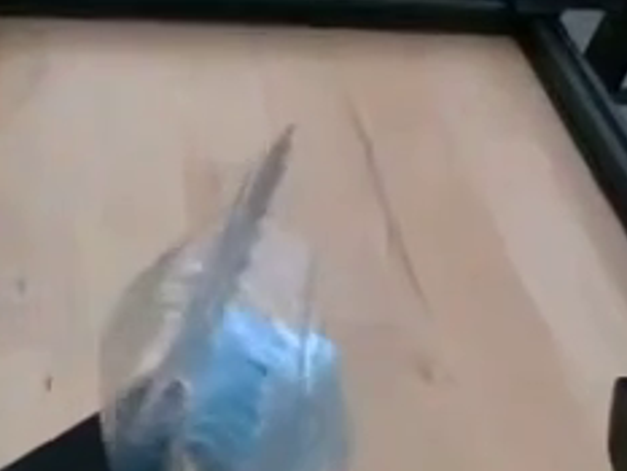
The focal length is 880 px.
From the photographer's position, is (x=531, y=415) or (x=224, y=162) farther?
(x=224, y=162)

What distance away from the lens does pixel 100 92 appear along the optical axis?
16.50 inches

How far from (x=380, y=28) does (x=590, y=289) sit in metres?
0.200

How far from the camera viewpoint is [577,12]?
531 mm

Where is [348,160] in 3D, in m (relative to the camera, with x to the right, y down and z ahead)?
(0.016, -0.036, 0.416)

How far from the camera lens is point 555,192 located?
1.401 feet

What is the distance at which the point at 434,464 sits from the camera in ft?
1.012

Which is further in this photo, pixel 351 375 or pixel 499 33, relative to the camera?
pixel 499 33

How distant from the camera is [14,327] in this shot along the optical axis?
318 mm

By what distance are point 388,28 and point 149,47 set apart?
0.137 metres

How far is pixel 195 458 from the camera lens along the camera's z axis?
7.8 centimetres

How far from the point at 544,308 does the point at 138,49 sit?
239 mm

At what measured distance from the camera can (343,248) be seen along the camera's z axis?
37.4 cm

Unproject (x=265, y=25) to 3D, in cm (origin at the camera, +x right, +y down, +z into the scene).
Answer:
(-2.7, -11.5, 48.2)

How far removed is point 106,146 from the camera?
393 mm

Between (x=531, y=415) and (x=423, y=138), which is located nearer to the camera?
(x=531, y=415)

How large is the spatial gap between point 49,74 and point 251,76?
9.9cm

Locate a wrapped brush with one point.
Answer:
(230, 421)
